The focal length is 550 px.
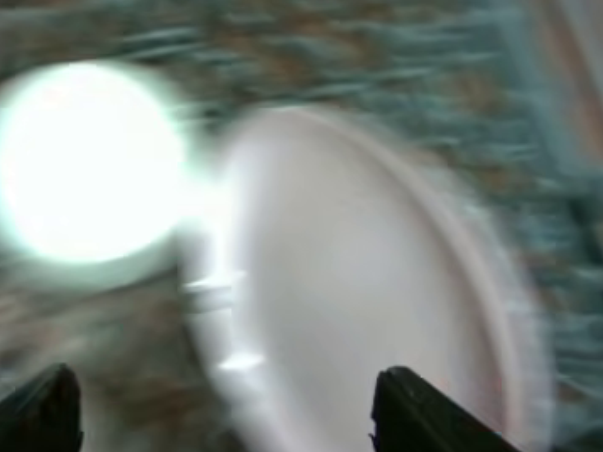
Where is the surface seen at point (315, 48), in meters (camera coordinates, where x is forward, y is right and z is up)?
(0.378, 0.009, 0.124)

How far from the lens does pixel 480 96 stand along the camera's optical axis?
409mm

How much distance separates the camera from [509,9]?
42.9 centimetres

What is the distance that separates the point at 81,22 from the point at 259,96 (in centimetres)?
12.4

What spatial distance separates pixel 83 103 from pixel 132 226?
0.061 meters

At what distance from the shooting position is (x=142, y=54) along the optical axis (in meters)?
0.338

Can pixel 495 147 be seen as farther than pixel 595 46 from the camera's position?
No

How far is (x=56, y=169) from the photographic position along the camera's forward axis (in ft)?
0.763

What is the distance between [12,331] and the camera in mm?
293

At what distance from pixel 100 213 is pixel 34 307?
0.327ft

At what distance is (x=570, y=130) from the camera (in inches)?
16.78

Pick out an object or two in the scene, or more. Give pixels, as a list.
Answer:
- plate (369, 280)

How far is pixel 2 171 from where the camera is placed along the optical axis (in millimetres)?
226

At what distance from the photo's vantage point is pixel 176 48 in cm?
34.5

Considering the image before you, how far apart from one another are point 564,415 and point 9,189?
35.3cm

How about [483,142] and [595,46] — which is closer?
[483,142]

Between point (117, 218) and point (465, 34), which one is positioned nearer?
point (117, 218)

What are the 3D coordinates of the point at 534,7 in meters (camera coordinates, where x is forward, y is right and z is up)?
(0.437, 0.177, 0.169)
